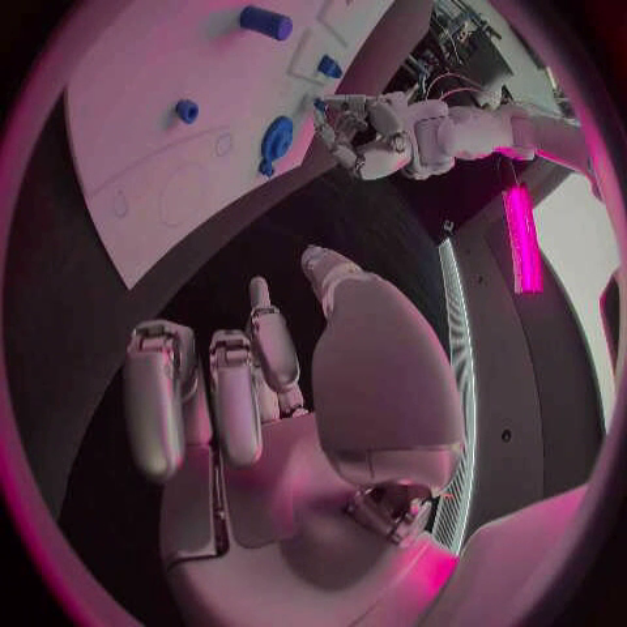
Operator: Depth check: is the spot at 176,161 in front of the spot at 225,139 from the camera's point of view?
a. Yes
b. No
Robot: a. Yes
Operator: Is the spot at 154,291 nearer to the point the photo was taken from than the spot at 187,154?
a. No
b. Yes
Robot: a. No
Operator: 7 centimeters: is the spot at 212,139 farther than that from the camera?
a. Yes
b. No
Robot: a. Yes
